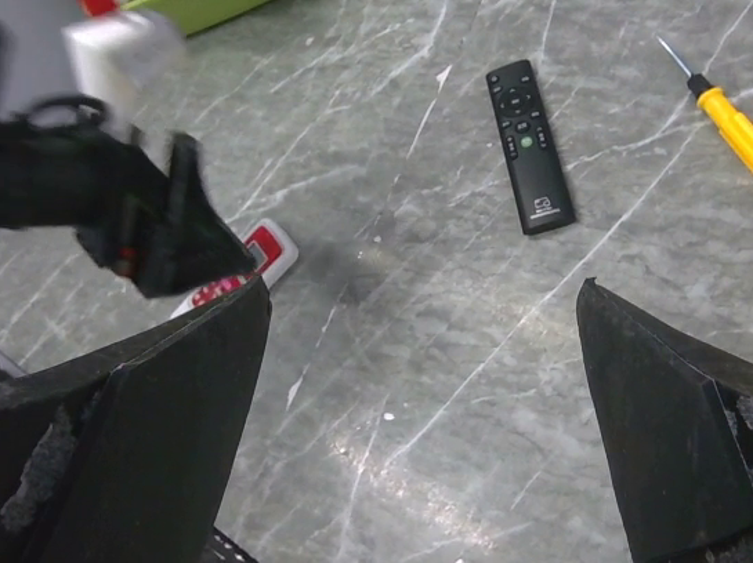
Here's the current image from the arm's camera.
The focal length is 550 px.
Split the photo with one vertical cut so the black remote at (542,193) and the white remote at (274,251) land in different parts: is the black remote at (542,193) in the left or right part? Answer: Right
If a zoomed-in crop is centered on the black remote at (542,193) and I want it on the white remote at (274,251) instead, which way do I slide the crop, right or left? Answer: Left
